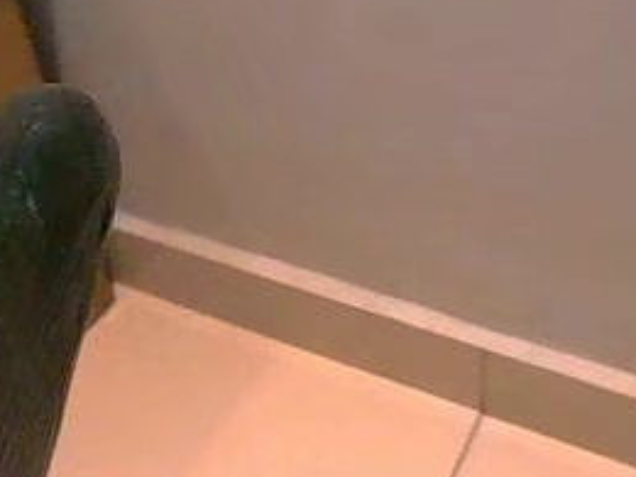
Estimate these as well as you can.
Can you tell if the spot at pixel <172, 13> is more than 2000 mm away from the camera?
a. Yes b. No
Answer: b.
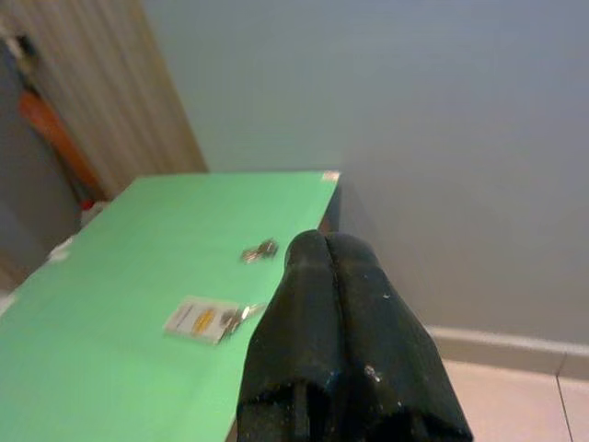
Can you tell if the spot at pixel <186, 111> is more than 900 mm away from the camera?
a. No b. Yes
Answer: a.
